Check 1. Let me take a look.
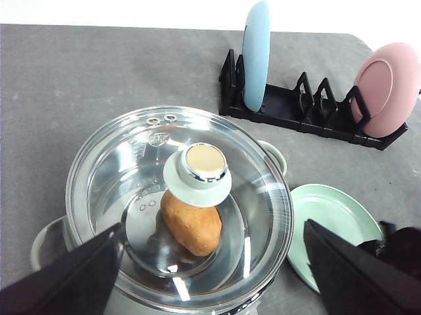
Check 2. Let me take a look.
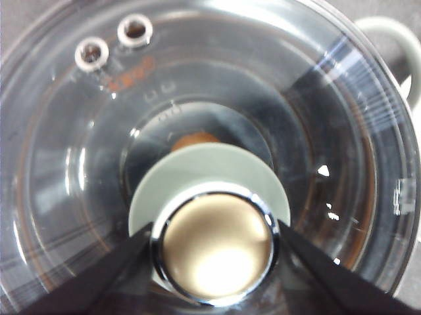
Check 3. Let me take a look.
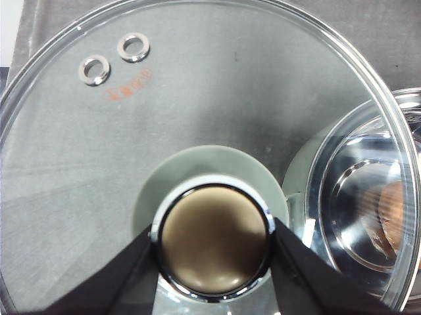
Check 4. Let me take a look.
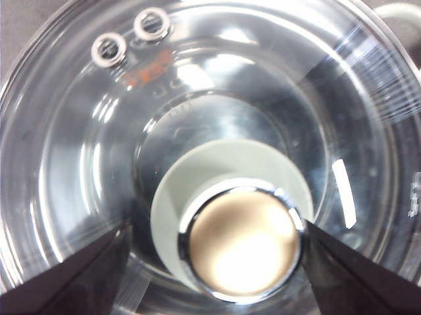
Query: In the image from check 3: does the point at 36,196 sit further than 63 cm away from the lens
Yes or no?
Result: no
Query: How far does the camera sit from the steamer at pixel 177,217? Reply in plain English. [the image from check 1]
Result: The depth is 35.0 cm.
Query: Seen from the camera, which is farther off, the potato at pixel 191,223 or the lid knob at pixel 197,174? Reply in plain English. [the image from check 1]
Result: The potato is more distant.
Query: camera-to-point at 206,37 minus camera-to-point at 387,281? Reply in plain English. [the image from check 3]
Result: That's about 29.2 cm.
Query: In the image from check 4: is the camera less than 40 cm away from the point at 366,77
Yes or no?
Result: yes
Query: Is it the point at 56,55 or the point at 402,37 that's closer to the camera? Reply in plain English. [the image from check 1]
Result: That's the point at 56,55.
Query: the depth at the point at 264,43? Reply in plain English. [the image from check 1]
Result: It's 48.3 cm away.
